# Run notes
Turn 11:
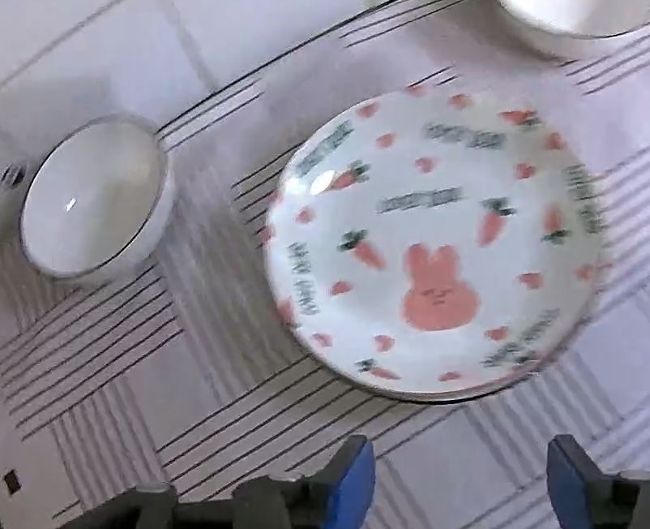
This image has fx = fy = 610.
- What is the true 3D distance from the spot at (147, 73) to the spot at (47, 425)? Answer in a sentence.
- I get 26.0 cm.
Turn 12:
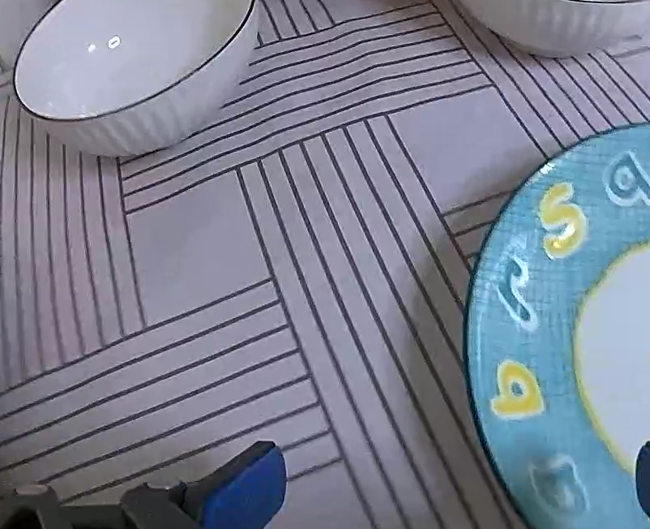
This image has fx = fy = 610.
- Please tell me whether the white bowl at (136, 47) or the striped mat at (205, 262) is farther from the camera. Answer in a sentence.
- That's the white bowl.
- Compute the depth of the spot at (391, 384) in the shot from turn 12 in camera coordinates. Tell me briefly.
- 20.6 cm.
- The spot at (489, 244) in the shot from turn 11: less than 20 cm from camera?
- no
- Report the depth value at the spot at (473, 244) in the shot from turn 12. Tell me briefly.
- Looks like 23.0 cm.
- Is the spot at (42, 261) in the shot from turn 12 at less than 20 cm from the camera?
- no
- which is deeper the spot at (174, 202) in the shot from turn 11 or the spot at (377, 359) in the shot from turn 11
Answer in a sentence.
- The spot at (174, 202) in the shot from turn 11 is farther.
